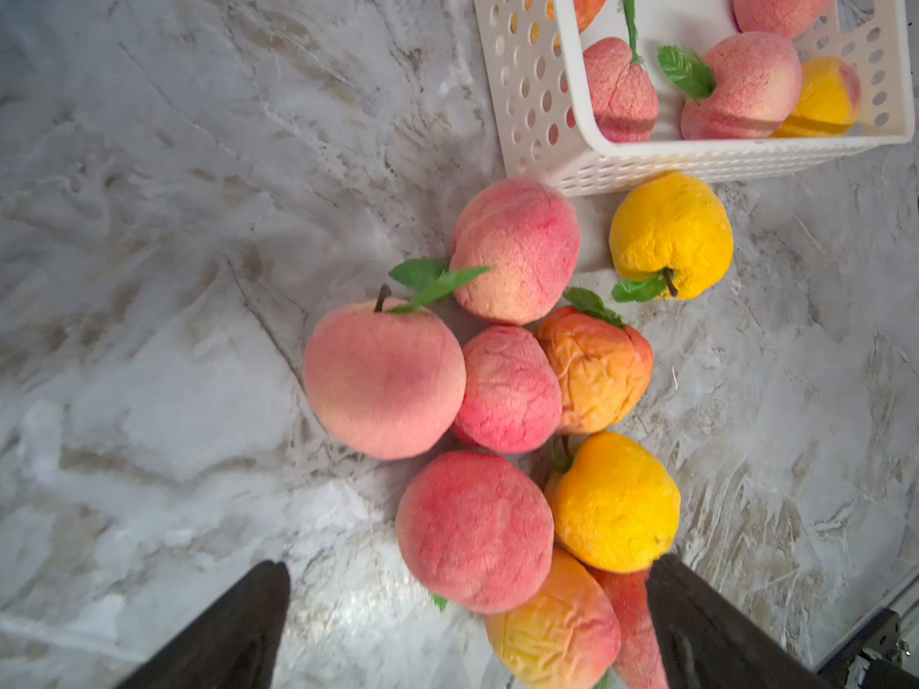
- If this photo were rotated 180 degrees, would the speckled pink peach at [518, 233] end up to the right or left of the thin green leaf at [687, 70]?
- right
- If the frame were rotated by two half-turns, where would the speckled pink peach sit relative to the thin green leaf, left or right?
- left
- Suppose the thin green leaf and the speckled pink peach were shifted, keeping their distances from the camera, so it looked straight through both. Which would be at the back, the speckled pink peach or the thin green leaf?
- the thin green leaf
